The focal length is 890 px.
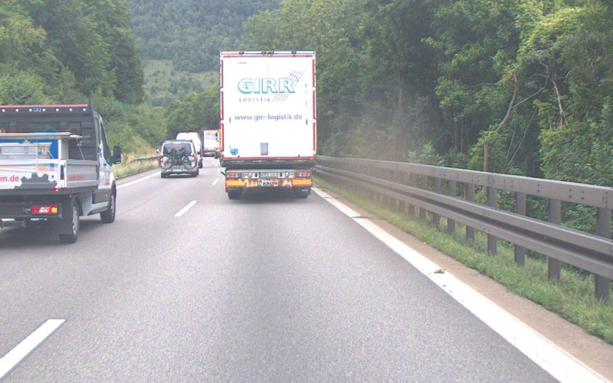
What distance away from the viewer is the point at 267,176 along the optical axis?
23.3 meters

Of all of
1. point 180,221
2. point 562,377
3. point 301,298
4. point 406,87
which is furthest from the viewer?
point 406,87

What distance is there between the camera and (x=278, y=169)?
26652mm

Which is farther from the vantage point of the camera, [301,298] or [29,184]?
[29,184]

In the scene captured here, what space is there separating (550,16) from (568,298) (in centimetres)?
2270

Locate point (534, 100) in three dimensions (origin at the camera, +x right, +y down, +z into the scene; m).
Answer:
(8.23, -3.13, 32.10)

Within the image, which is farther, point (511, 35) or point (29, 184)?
point (511, 35)

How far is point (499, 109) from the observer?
30706 mm

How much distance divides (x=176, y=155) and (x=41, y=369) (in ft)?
129

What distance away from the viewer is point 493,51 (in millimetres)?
31518

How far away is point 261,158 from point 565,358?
16.7 meters

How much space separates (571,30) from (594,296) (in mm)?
19804

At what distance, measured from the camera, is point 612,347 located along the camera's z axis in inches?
282

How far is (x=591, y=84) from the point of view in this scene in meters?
22.6

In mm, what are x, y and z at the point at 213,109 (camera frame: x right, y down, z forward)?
(-2399, -2015, 22695)

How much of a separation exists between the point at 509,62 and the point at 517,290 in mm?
21222

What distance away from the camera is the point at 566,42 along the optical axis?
26738 millimetres

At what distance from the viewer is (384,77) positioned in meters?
51.0

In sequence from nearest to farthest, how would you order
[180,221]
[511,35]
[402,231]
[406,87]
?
[402,231] → [180,221] → [511,35] → [406,87]

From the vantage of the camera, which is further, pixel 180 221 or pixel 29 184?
pixel 180 221

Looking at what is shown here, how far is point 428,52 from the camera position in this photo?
40402 millimetres

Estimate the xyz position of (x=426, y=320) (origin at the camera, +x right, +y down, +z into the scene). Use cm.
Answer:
(109, 112, 814)

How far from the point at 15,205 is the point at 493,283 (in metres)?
6.54
